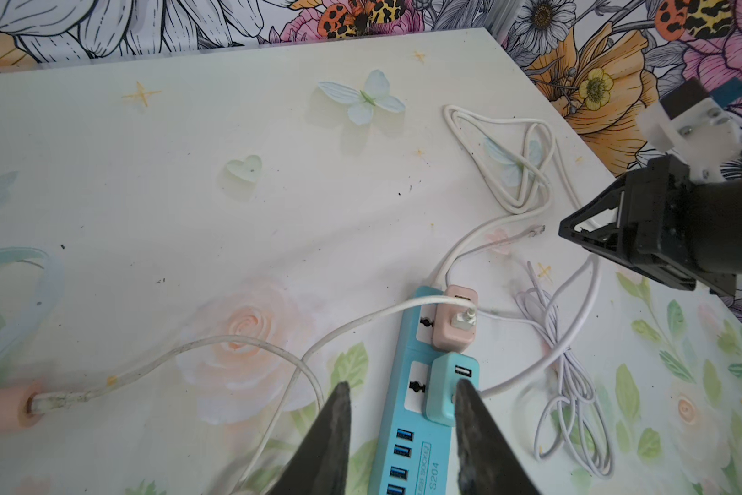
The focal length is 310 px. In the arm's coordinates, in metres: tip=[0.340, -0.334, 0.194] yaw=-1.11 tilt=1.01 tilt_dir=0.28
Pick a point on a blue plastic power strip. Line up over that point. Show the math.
Blue plastic power strip: at (411, 462)
Where the gripper would land: (342, 408)
Gap right in the picture ~ 0.049 m
Gap up in the picture ~ -0.032 m
Picture right, in the arm's axes = (cos(yaw), sin(yaw)) = (cos(-1.11), sin(-1.11)) = (0.445, -0.896)
Picture up, in the arm's axes = (-sin(yaw), cos(yaw)) = (0.896, 0.445)
Move = gap right * picture right + gap up * picture up = 0.049 * (0.445, -0.896) + (-0.032) * (0.896, 0.445) = (-0.007, -0.058) m
New position = tip + move = (0.340, -0.334) + (-0.007, -0.058) = (0.333, -0.392) m
Distance to move = sqrt((-0.007)**2 + (-0.058)**2) = 0.058 m
Already lined up (within 0.02 m)? 0.058 >= 0.02, so no
